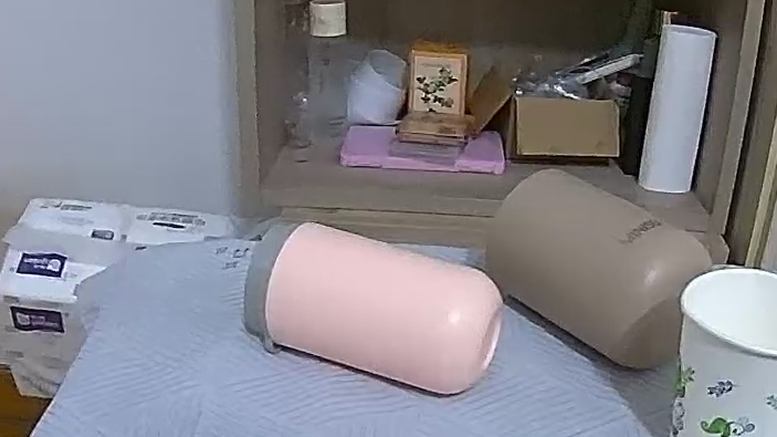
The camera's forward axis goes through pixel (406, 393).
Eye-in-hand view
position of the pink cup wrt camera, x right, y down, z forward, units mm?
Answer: (-34, -17, 382)
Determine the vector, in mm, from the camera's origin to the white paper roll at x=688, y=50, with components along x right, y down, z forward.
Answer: (287, -286, 772)
